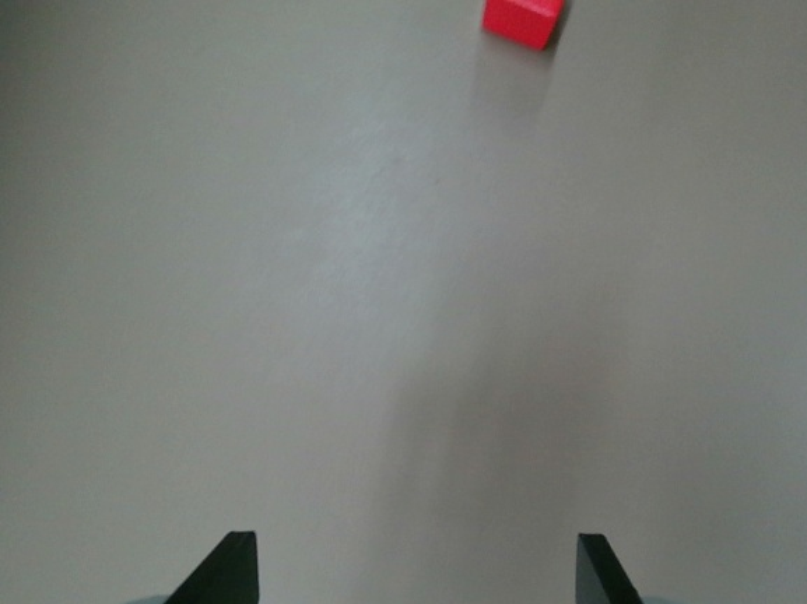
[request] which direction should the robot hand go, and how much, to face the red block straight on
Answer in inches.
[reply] You'd go 2.4 inches right and 10.3 inches up.
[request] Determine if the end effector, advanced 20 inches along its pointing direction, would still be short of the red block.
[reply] no
